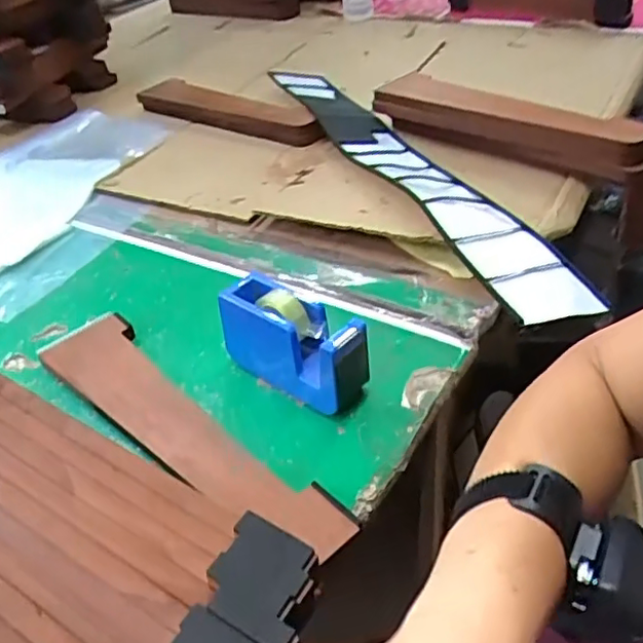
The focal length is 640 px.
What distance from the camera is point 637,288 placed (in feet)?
4.44

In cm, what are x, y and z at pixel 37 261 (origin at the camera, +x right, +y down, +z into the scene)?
(-33.5, -7.1, 75.3)

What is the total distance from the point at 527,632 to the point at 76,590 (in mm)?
260

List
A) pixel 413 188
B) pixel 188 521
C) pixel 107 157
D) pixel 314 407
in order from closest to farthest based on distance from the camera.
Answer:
pixel 188 521 < pixel 314 407 < pixel 413 188 < pixel 107 157

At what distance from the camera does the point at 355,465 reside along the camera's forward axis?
48.4 cm

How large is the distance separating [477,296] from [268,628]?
1.257ft

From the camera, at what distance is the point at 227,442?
1.647 feet

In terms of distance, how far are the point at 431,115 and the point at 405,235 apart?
0.805 feet

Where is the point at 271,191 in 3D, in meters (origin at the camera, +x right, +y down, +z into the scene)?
(-0.062, -0.161, 0.793)

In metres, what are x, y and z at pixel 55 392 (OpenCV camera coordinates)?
(-0.240, 0.065, 0.578)

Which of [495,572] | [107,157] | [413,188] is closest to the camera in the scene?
[495,572]

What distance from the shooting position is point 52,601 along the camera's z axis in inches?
14.74

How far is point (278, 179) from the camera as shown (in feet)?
2.69

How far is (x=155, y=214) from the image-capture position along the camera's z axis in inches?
31.65

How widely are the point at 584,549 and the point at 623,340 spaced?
128mm

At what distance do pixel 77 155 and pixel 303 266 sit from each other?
44.1 cm

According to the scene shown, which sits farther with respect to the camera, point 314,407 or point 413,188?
point 413,188

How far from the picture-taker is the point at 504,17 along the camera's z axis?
1.17m

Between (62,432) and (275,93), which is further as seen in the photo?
(275,93)

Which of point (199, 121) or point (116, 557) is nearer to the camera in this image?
point (116, 557)

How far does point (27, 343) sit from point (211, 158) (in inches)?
14.88

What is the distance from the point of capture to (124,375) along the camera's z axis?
0.57 m

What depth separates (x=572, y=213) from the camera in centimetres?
70.9
